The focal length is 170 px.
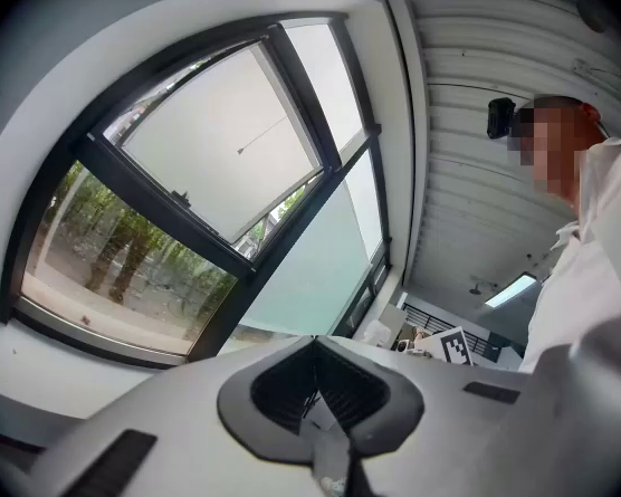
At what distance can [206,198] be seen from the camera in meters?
0.81

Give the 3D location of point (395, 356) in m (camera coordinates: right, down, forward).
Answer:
(0.042, 0.053, 0.068)

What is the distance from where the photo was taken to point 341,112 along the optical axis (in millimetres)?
1054

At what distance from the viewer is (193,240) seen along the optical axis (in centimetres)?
57.0

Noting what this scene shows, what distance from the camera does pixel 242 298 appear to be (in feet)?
2.58

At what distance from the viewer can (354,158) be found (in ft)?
3.58

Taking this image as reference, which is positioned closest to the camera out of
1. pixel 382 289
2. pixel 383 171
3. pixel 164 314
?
pixel 164 314

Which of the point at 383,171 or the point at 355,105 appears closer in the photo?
the point at 355,105

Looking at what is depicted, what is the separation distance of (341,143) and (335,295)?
1.52 m

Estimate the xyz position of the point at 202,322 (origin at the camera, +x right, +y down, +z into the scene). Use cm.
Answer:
(-61.6, 41.4, 81.8)

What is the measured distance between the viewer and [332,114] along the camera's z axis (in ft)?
3.31

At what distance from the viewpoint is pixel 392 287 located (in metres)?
2.97

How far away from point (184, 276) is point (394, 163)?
1887mm

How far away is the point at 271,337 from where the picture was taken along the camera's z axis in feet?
4.27

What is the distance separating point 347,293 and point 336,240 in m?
0.92

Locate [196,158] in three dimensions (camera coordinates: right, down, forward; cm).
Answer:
(-55.6, -44.6, 68.3)

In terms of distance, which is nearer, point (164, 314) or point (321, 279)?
point (164, 314)

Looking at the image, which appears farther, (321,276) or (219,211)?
(321,276)

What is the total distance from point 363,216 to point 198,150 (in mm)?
1585

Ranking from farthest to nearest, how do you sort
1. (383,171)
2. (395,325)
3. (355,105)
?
1. (395,325)
2. (383,171)
3. (355,105)

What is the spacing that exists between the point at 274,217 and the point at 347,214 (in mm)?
759

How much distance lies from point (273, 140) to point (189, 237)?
0.67 metres

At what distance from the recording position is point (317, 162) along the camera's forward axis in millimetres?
1045
